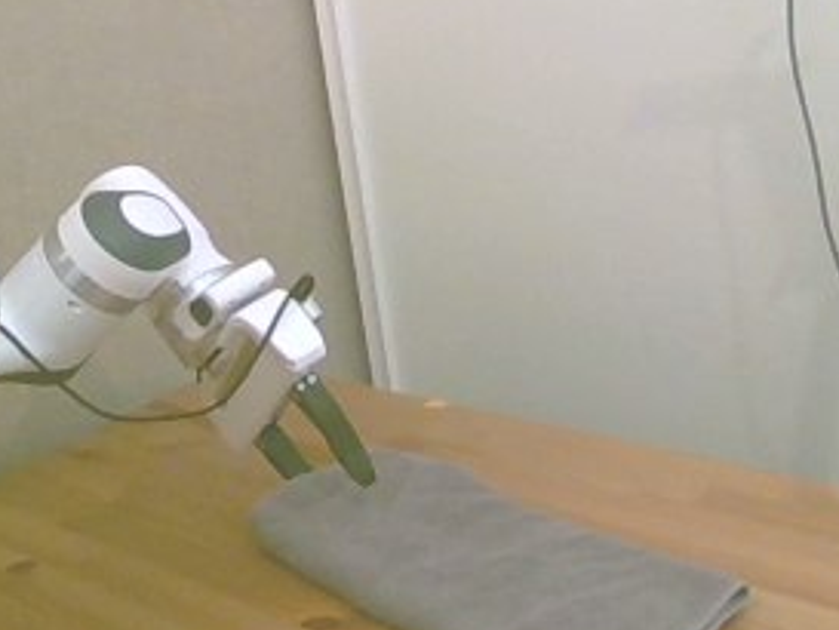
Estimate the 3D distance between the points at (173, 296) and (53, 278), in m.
0.114
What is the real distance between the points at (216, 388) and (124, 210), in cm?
20.2
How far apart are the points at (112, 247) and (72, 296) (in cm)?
5.3
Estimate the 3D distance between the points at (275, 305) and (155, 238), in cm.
10.9
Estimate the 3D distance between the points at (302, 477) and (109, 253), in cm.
26.7
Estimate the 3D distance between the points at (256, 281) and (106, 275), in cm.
12.0
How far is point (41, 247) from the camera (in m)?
0.965
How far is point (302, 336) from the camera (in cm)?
96.4
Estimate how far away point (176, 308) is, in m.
1.020
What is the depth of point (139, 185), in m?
1.045
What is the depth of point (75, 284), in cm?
94.8
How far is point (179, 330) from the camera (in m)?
1.021
